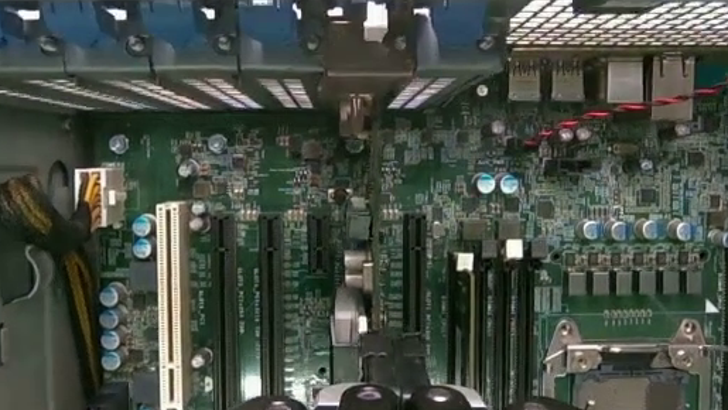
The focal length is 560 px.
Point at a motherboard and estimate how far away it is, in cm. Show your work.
Location: (550, 266)
Edges: (100, 255), (727, 270)
Size in the image = √((727 − 100)² + (270 − 255)²) = 627 px
Actual size ≈ 27.4 cm
Distance = focal length × actual size ÷ size in the image = 560 × 27.4 ÷ 627 = 24.5 cm
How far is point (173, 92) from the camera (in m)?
0.17
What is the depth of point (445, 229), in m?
0.24
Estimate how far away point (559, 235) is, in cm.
24.1
